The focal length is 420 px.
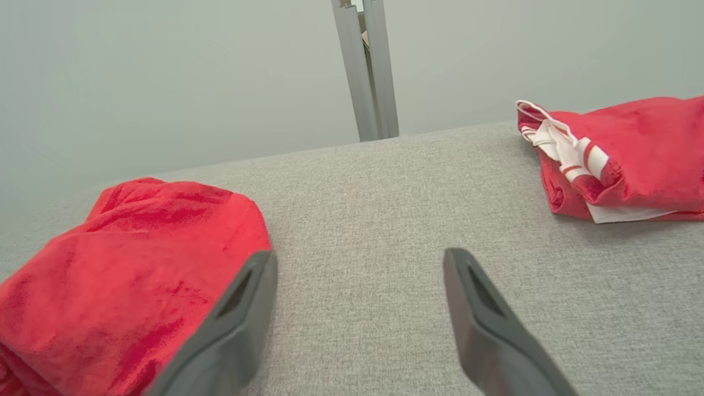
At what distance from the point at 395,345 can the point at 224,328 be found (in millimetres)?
157

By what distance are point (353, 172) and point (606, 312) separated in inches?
9.60

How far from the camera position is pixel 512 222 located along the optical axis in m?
0.290

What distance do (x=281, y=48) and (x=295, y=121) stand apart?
0.418ft

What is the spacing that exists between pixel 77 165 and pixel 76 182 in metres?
0.044

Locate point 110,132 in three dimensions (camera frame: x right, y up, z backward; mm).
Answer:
(-473, 128, -820)

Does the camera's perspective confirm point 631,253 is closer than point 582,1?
Yes

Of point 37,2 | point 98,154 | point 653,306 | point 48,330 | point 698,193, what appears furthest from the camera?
point 98,154

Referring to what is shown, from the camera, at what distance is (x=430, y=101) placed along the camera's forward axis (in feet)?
2.467

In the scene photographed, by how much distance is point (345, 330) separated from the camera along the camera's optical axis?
0.773ft

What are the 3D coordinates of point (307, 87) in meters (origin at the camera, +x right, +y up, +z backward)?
(-0.077, 0.193, -0.753)

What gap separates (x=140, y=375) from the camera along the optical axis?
18.1 cm

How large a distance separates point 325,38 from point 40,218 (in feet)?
1.594

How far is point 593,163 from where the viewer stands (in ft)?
0.800

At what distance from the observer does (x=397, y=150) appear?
44.0 cm

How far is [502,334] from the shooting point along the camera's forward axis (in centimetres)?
7.9

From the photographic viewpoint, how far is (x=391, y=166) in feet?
1.313

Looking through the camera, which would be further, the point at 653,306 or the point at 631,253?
the point at 631,253

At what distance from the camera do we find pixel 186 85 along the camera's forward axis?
0.763 meters

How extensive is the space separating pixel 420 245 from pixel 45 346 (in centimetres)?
21.3

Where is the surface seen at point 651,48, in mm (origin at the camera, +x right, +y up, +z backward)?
(474, 235, -679)

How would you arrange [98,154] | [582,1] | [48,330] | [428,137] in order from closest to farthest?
[48,330], [428,137], [582,1], [98,154]

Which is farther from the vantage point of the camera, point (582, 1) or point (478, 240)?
point (582, 1)
